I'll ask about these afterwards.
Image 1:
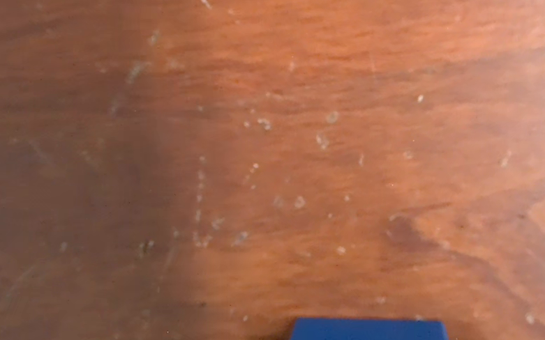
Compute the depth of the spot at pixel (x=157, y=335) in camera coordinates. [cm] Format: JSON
{"value_cm": 11.6}

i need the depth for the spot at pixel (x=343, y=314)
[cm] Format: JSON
{"value_cm": 10.4}

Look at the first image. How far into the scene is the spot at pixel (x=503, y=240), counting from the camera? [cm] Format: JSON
{"value_cm": 9.1}

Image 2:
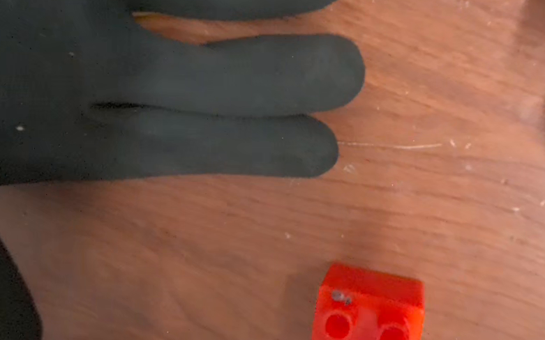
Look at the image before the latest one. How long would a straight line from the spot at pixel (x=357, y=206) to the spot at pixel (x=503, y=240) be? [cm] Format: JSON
{"value_cm": 3.1}

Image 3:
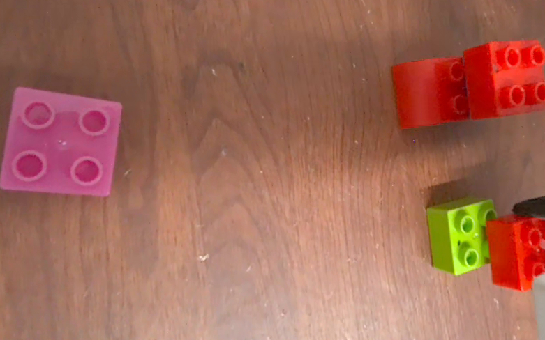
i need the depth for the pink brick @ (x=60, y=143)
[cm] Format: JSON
{"value_cm": 18.0}

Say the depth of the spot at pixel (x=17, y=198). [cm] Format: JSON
{"value_cm": 19.6}

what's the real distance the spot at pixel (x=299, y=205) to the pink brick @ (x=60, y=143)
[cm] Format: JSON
{"value_cm": 9.9}

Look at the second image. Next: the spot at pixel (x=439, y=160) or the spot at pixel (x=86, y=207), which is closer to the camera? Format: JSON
{"value": "spot at pixel (x=439, y=160)"}

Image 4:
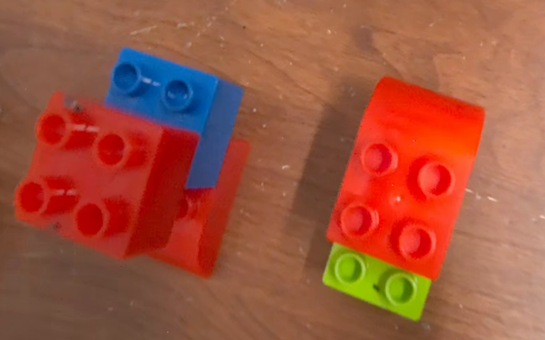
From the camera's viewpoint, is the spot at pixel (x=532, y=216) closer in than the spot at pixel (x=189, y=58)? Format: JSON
{"value": true}

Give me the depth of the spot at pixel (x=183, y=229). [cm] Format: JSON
{"value_cm": 16.3}

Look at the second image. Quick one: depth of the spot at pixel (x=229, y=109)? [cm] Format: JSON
{"value_cm": 13.9}

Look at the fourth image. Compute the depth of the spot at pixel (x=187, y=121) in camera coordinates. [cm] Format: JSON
{"value_cm": 14.1}

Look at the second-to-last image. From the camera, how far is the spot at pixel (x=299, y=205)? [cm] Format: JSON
{"value_cm": 22.7}

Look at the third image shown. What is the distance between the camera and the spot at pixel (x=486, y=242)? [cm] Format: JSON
{"value_cm": 23.5}

